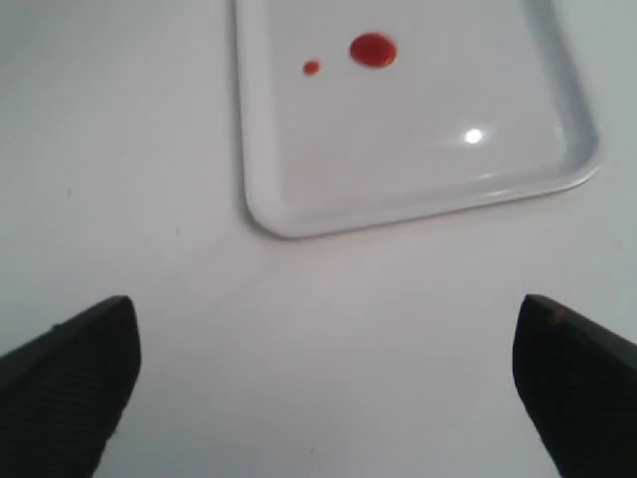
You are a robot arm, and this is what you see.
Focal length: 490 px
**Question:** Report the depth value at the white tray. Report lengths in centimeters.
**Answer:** About 28.3 centimetres.

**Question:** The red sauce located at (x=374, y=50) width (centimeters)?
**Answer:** About 2.8 centimetres.

